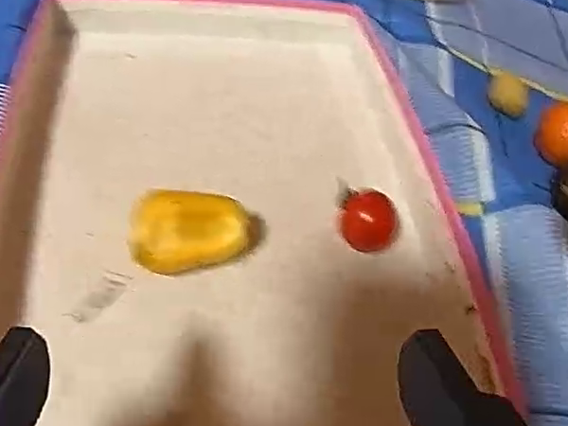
### Suppose the picture is spun 180°: on which side of the red tomato at (367, 219) does the yellow pepper at (190, 230) land, right or left?
(A) left
(B) right
(B) right

### In a frame centered on the red tomato at (367, 219) with image x pointing right, is the x coordinate of the yellow pepper at (190, 230) negative or positive?
(A) positive
(B) negative
(B) negative

